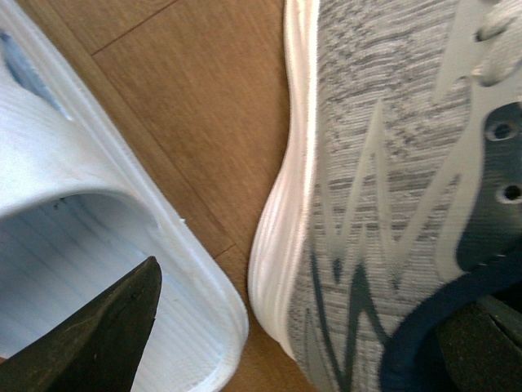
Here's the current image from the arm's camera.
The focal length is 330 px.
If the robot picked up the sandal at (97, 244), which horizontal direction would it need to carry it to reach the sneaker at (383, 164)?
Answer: Right
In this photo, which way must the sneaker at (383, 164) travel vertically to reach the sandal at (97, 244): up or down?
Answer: Down
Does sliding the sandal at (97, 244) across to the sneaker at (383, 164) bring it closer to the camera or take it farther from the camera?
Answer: Closer
